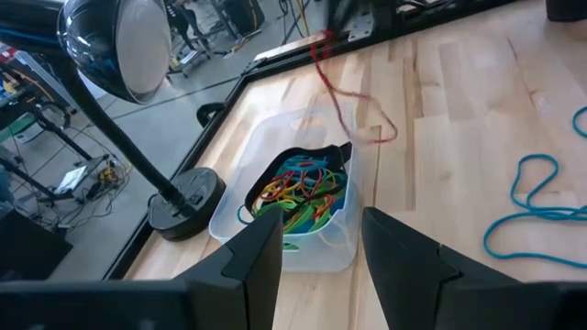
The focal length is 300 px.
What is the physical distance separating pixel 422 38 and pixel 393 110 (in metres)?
0.213

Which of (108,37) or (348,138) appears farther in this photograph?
(348,138)

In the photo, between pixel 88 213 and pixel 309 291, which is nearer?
pixel 309 291

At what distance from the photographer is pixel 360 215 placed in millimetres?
341

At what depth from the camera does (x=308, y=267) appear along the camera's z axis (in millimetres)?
311

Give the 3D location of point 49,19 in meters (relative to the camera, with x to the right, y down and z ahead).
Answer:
(-0.242, -0.146, 0.289)

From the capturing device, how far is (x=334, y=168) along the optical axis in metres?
0.354

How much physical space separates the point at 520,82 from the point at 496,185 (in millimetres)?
173

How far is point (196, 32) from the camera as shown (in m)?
4.332

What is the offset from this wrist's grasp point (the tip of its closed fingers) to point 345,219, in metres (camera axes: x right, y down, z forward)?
(0.037, 0.030, 0.174)

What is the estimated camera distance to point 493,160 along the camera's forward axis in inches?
12.23

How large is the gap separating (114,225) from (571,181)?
8.668 ft

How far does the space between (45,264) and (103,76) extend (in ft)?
8.488

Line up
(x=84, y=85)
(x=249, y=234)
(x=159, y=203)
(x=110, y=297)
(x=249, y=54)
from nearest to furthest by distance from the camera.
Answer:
(x=110, y=297) < (x=249, y=234) < (x=84, y=85) < (x=159, y=203) < (x=249, y=54)

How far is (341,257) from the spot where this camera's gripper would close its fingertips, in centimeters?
20.5

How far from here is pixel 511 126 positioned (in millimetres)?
332

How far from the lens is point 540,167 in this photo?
28.4 cm

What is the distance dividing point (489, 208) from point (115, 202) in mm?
2884

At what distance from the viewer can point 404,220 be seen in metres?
0.307

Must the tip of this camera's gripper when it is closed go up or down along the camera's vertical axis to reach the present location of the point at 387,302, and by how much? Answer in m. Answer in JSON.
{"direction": "down", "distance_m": 0.019}

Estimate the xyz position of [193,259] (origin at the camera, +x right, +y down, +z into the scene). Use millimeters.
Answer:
(-138, 124, 399)

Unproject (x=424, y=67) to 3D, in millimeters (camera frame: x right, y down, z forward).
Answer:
(211, -165, 486)

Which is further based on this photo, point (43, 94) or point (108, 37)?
point (43, 94)

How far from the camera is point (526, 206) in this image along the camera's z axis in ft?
0.861

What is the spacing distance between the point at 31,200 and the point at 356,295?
363.4cm

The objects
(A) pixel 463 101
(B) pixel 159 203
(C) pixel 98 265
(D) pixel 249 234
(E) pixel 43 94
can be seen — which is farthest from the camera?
(E) pixel 43 94

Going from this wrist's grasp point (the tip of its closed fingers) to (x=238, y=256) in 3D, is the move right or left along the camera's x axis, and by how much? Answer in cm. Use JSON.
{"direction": "left", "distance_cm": 2.3}
